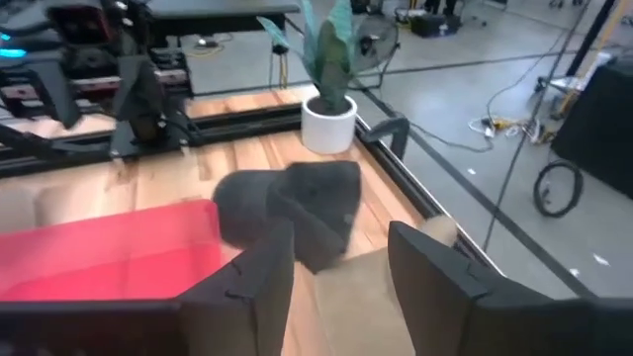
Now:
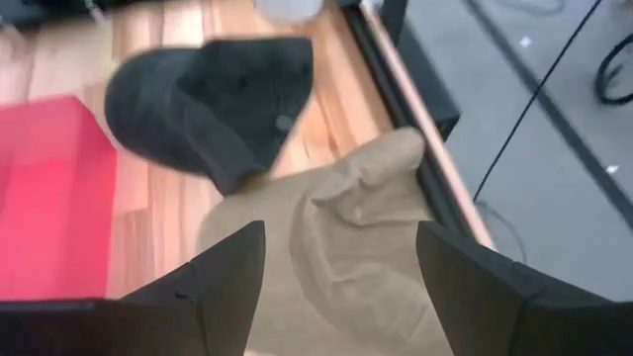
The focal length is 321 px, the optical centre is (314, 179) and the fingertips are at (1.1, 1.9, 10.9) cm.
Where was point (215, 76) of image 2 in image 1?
[299, 187]
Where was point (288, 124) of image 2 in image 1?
[351, 219]
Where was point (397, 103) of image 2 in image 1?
[425, 202]
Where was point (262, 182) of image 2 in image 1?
[341, 261]
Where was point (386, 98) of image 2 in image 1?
[414, 200]
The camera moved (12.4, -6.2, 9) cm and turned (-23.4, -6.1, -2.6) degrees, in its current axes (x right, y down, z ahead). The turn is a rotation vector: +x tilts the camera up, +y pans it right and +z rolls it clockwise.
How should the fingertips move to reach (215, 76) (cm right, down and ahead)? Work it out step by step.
Same point in image 1: (299, 187)
Lens distortion: small
Corrected for the turn = (299, 187) rotated by (23.4, 6.1, 2.6) degrees = (337, 49)
Shift in x = 337 - 215 = 122 px
Pixels from centre = 337 - 314 = 23 px
Depth = (focal length · move right - pixels from centre · move ahead) / shift = (321 · 12.4 - 23 · 9) / 122 = (3980.4 - 207) / 122 = 3773.4 / 122 = 30.9 cm
Right of the camera ≈ -9.7 cm
Down from the camera ≈ -10.0 cm
Offset = (right, down, depth) - fingertips = (-9.7, -10.0, 30.9) - (1.1, 1.9, 10.9) = (-10.8, -11.9, 20.0) cm
Would closing now pinch that exact spot? no
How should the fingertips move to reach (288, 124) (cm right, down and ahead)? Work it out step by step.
Same point in image 1: (351, 219)
Lens distortion: small
Corrected for the turn = (351, 219) rotated by (23.4, 6.1, 2.6) degrees = (390, 87)
Shift in x = 390 - 288 = 102 px
Pixels from centre = 390 - 314 = 76 px
Depth = (focal length · move right - pixels from centre · move ahead) / shift = (321 · 12.4 - 76 · 9) / 102 = (3980.4 - 684) / 102 = 3296.4 / 102 = 32.3 cm
Right of the camera = (x - centre x) · depth / focal length = (288 - 314) · 32.3 / 321 = -2.6 cm
Down from the camera = (y - centre y) · depth / focal length = (124 - 179) · 32.3 / 321 = -5.5 cm
Offset = (right, down, depth) - fingertips = (-2.6, -5.5, 32.3) - (1.1, 1.9, 10.9) = (-3.7, -7.4, 21.4) cm
Would closing now pinch that exact spot? no
